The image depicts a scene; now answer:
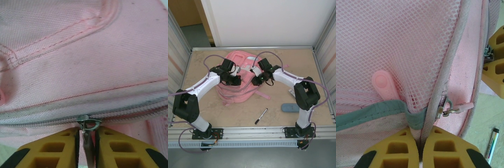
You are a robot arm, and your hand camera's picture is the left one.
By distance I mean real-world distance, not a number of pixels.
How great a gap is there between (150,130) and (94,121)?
0.047 meters

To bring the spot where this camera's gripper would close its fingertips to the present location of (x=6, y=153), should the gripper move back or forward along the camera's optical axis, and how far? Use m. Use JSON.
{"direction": "forward", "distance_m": 0.132}

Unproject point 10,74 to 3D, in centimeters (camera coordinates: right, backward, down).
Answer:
(-4.7, -8.9, -0.6)

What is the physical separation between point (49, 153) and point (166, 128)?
82 millimetres

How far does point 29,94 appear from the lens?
86 mm

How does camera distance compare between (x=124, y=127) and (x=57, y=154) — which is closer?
(x=57, y=154)

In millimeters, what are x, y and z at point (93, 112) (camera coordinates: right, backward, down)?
(5, -79, 16)

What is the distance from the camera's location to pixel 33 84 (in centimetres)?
8.5

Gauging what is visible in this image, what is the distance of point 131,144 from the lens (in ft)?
0.222

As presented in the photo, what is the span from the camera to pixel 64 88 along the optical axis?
8.1cm

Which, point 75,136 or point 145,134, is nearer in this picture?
point 75,136

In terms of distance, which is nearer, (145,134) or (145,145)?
(145,145)

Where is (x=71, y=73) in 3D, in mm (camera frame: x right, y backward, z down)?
(-7, -81, -6)

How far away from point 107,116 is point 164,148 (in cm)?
5.7

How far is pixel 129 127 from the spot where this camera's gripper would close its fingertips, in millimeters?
31

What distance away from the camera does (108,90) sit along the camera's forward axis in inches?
3.02

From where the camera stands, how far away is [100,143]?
0.229 feet

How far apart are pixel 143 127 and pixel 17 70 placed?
96mm

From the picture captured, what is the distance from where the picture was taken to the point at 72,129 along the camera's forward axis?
3.34 inches

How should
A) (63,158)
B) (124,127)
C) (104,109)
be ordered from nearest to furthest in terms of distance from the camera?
(63,158), (104,109), (124,127)

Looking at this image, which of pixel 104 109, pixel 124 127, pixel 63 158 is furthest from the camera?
pixel 124 127

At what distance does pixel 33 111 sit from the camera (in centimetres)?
8.5

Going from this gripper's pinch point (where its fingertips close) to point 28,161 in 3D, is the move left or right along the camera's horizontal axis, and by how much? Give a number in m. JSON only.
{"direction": "left", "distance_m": 0.025}

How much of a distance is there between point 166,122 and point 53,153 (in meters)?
0.079

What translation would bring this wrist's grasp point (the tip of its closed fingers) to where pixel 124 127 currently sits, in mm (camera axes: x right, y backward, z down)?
(27, -5, -2)

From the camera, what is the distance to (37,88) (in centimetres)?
8.5

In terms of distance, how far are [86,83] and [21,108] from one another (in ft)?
0.148
